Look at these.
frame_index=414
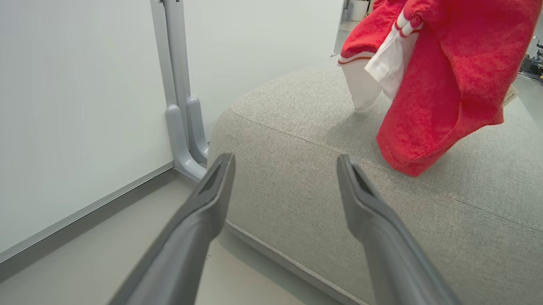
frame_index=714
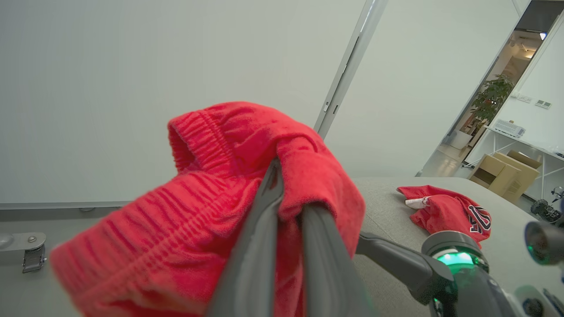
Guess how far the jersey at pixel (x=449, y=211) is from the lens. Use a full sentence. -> The jersey at pixel (x=449, y=211) sits 0.444 m from the camera.
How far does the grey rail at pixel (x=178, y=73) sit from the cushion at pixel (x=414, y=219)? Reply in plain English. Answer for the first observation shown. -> Straight-line distance, the cushion at pixel (x=414, y=219) to the grey rail at pixel (x=178, y=73): 0.589 m.
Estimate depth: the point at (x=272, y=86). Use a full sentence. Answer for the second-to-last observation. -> The camera is separated from the point at (x=272, y=86) by 0.477 m.
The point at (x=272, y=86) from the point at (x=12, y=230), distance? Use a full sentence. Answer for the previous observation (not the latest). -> The straight-line distance between the point at (x=272, y=86) and the point at (x=12, y=230) is 0.536 m.
